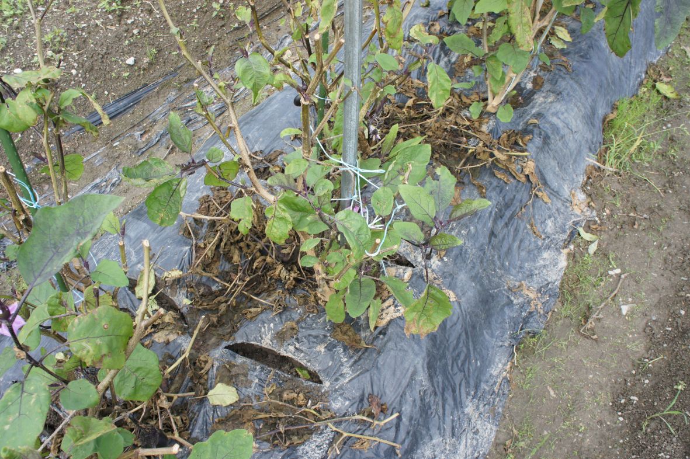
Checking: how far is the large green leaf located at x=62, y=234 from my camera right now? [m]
0.626 meters.
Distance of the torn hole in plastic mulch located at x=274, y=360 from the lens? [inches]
43.5 inches.
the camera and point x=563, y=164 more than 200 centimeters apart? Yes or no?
No.
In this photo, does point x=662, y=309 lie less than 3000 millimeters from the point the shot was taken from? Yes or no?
Yes.
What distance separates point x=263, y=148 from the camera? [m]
1.368 meters.
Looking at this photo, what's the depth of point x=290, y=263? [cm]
118.0 centimeters.
